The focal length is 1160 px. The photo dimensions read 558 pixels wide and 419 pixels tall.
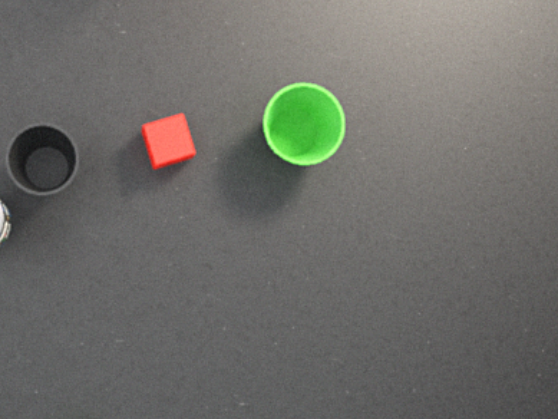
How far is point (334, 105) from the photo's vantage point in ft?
4.112

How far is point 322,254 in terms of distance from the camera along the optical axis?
4.316 feet

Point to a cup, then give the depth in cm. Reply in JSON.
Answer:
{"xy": [42, 158], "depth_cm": 127.1}

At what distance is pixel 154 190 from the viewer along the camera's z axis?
1.292 metres

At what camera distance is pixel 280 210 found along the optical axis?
1.312 meters

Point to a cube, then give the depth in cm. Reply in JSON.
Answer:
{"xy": [168, 141], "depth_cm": 125.2}

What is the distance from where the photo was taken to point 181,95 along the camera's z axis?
130.3 centimetres

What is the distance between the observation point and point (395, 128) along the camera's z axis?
1.338m

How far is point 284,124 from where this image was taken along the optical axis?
1315 millimetres
